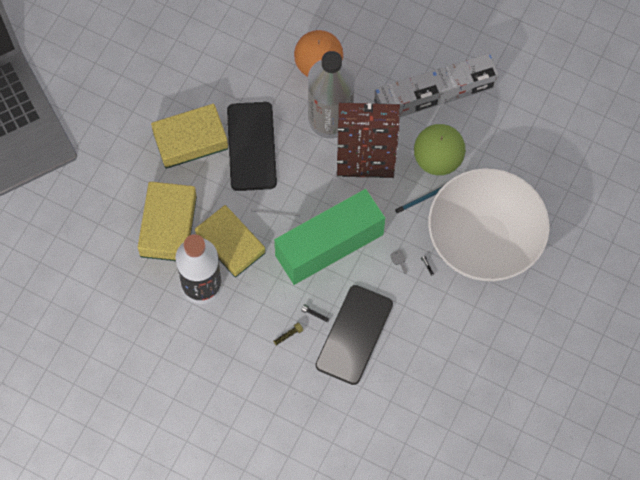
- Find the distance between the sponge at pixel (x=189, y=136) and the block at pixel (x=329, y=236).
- 0.28 meters
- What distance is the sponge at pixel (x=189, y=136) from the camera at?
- 2.54 meters
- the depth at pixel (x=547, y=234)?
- 2.45 meters
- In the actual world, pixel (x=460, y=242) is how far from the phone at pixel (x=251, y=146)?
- 0.35 meters
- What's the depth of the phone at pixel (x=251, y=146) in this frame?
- 2.56 meters
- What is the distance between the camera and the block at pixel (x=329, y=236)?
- 2.44 meters
